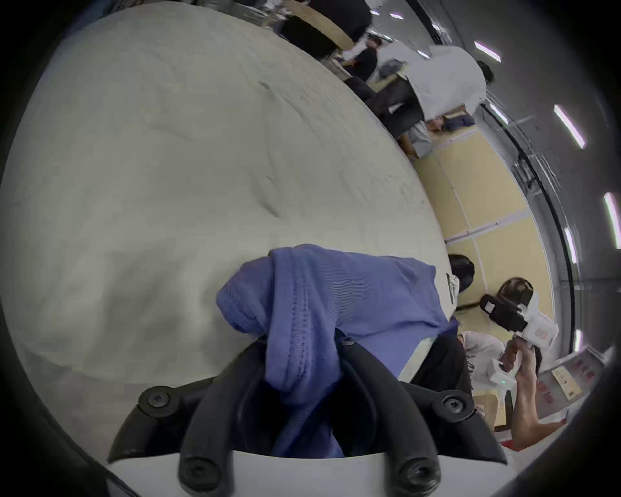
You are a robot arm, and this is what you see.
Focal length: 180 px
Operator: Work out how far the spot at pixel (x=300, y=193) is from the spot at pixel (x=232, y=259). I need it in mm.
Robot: 96 mm
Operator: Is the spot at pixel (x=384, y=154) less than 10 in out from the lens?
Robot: no
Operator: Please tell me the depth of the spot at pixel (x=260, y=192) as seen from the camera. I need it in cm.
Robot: 14.0 cm
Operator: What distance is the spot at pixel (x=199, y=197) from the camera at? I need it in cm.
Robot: 10.3 cm
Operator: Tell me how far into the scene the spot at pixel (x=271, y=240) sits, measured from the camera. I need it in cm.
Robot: 13.3 cm
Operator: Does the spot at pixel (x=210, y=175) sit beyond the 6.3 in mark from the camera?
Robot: no
